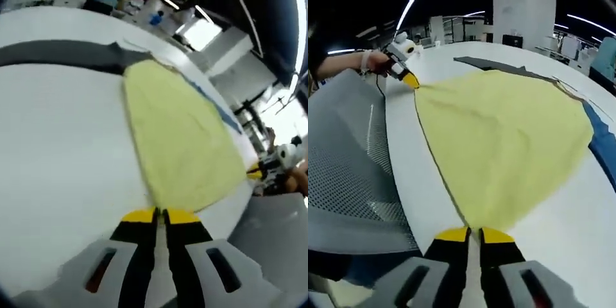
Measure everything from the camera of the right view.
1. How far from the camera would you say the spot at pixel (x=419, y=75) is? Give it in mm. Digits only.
405
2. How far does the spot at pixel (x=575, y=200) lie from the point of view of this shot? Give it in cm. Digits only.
11.0
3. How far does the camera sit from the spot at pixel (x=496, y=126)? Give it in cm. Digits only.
19.1
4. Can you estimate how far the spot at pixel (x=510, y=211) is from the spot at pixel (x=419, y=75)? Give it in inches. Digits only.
19.1
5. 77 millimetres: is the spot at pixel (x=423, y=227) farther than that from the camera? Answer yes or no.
yes
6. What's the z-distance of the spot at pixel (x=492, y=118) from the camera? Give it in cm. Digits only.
20.4
